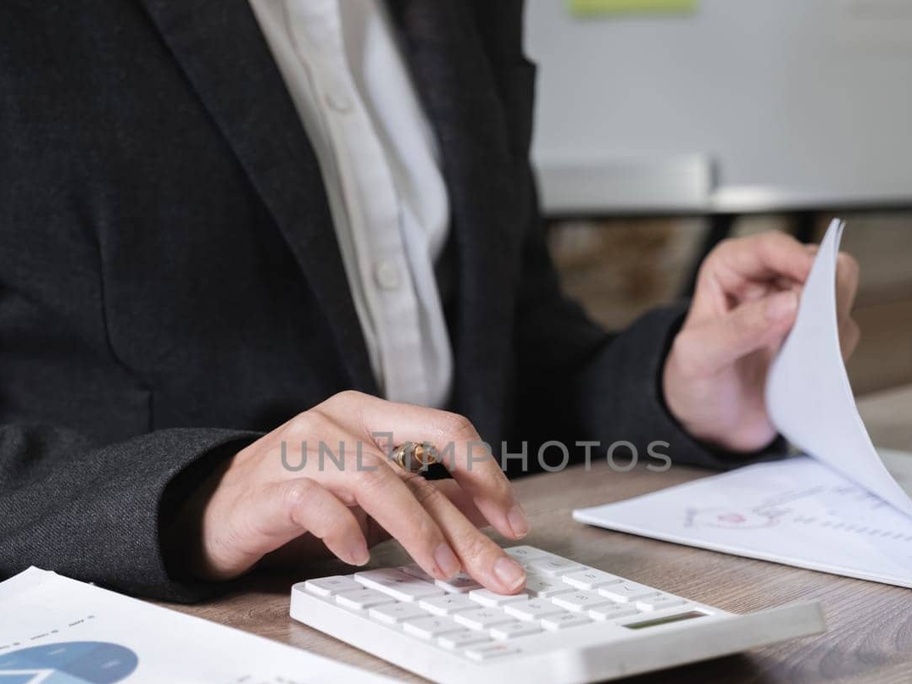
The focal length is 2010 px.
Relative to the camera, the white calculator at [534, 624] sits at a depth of 721 millimeters.
